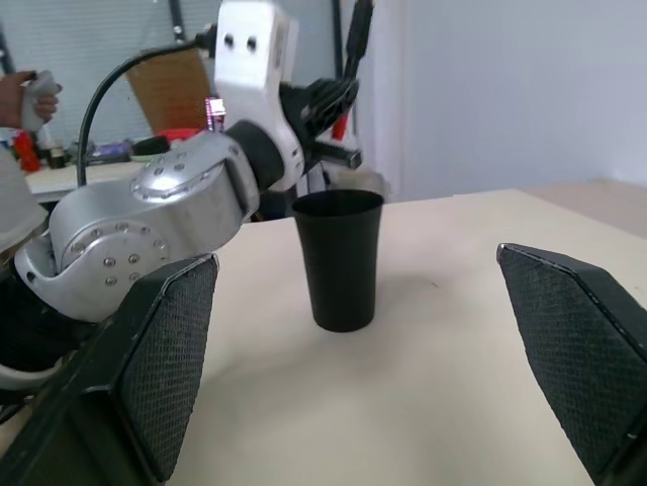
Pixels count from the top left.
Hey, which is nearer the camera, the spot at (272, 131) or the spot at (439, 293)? spot at (272, 131)
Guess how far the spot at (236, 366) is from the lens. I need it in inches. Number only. 13
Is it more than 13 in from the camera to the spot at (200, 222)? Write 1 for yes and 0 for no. 0
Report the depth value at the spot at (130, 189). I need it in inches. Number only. 8
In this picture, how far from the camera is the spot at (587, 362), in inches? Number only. 3
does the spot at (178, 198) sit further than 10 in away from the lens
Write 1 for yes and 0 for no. 0
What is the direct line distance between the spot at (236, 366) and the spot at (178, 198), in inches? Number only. 7
